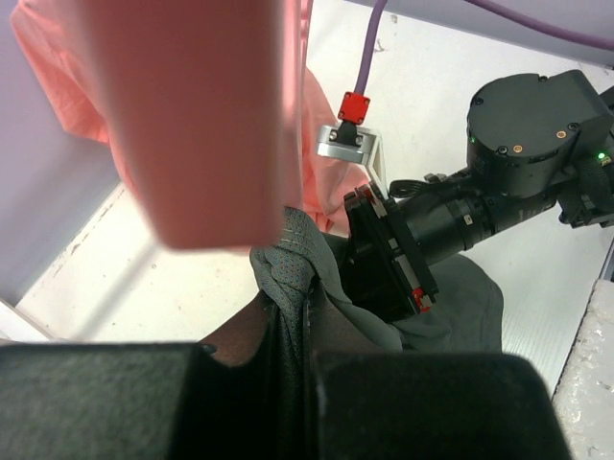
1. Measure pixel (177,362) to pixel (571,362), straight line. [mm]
522
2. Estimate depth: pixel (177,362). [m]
0.03
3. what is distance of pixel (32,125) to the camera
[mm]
527
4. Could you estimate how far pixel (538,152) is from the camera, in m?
0.20
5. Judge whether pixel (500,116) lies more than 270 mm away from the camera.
Nope
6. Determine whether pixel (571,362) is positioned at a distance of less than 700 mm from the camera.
Yep
